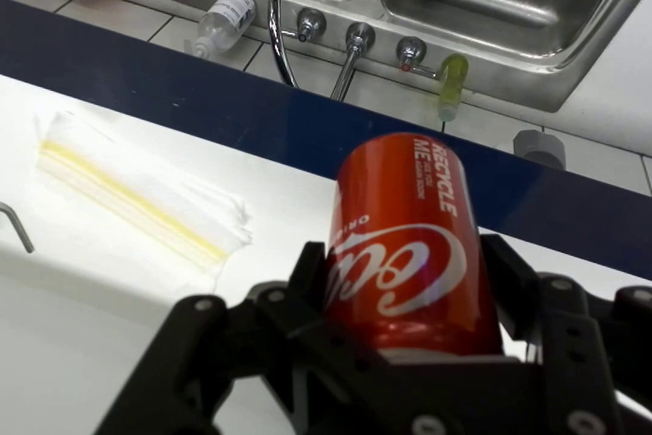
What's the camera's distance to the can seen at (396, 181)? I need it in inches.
6.2 inches, roughly.
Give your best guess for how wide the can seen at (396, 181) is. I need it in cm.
The can seen at (396, 181): about 5.2 centimetres.
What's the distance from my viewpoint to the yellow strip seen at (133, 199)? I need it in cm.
I'd estimate 32.1 centimetres.
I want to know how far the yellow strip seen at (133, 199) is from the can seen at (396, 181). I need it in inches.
About 9.1 inches.
